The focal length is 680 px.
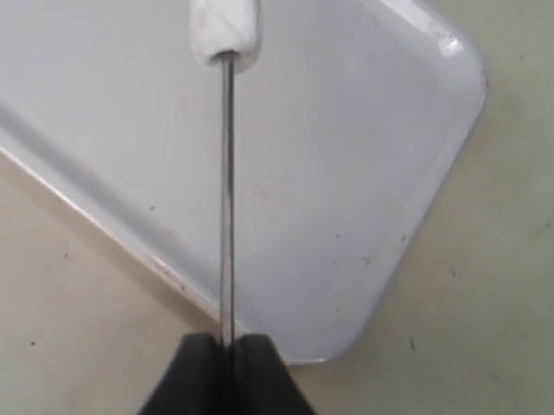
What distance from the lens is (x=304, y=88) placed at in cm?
29.2

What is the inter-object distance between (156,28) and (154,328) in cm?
12.1

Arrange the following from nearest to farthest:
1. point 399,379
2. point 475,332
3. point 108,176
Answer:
point 108,176, point 399,379, point 475,332

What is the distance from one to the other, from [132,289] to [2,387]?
0.051 meters

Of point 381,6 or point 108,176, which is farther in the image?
point 381,6

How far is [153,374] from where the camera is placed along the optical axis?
0.721 ft

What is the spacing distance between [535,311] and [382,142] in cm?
9.6

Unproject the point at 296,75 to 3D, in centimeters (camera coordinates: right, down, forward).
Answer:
(0.8, -5.6, 29.3)

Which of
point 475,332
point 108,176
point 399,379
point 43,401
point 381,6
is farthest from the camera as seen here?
point 381,6

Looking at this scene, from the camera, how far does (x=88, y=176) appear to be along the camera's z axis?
0.233 meters

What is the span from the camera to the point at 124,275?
228 mm

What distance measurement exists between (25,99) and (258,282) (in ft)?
0.346

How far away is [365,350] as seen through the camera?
257 mm

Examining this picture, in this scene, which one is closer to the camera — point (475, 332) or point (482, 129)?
point (475, 332)

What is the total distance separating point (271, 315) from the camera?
0.799 feet

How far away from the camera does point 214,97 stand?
27.0cm

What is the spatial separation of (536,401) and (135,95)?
198mm

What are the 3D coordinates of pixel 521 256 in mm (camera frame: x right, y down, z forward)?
(106, 21, 310)

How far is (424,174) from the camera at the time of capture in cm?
29.7

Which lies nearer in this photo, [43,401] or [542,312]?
[43,401]

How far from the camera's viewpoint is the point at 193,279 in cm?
23.0

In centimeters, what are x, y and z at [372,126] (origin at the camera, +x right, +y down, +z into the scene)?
(4.1, -3.5, 30.0)

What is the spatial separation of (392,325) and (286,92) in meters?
0.104
